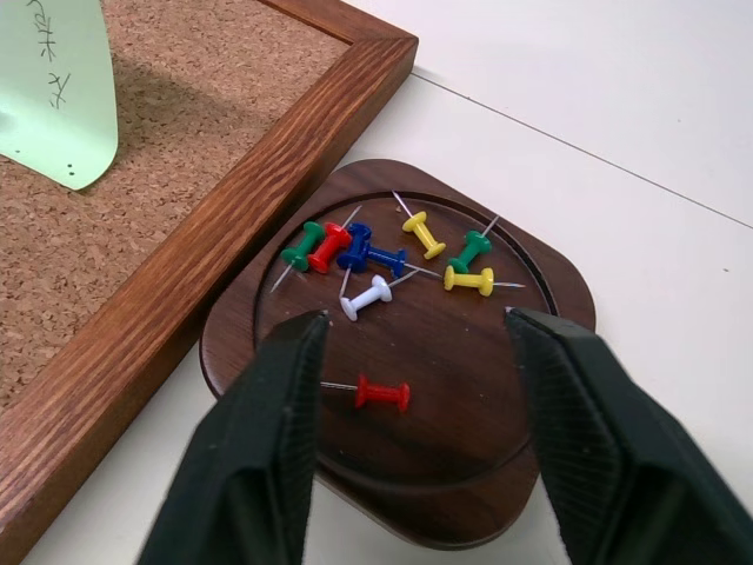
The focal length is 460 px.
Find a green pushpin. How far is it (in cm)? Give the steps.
Position in the image: (294, 256)
Edge pixels: (269, 291), (321, 227)
Span in the image = sqrt((321 - 269)**2 + (291 - 227)**2) = 82 px
Physical span ~ 2.3 cm
Distance from the camera = focal length * physical span / span in the image = 460 * 2.3 / 82 = 12.9 cm
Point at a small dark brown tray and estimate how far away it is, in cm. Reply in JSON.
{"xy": [445, 471], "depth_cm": 10.8}
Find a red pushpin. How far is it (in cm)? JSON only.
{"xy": [395, 394], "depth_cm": 11.4}
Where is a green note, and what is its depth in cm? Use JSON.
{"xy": [59, 117], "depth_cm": 13.3}
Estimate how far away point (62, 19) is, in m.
0.114
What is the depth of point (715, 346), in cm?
14.8
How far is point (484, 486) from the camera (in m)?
0.106
